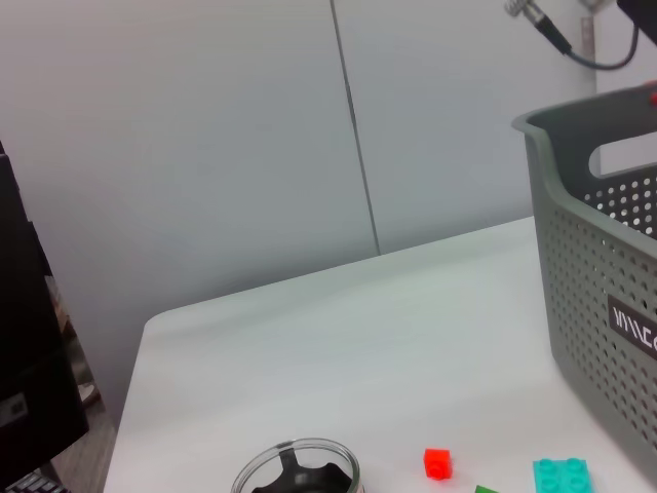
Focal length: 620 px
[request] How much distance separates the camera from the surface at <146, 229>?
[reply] Roughly 0.764 metres from the viewpoint.
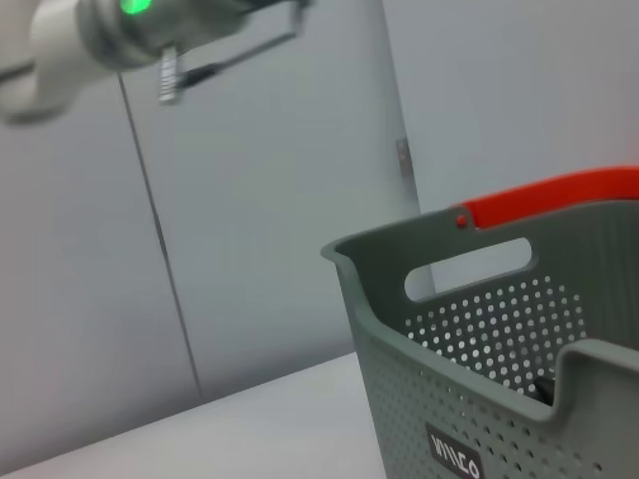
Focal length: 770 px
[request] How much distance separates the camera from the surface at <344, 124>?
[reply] Roughly 0.855 metres from the viewpoint.
